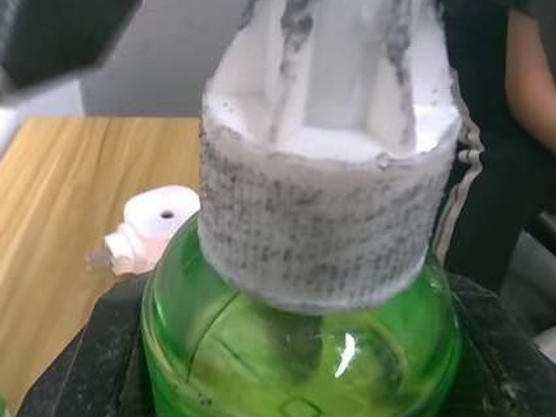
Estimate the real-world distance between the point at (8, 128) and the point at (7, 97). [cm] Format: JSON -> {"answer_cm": 47.8}
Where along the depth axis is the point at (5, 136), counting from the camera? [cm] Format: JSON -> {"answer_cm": 47.2}
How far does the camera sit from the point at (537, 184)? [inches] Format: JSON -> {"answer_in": 32.9}
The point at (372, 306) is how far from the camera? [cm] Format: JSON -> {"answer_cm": 5.7}
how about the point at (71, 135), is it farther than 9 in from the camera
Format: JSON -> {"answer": true}
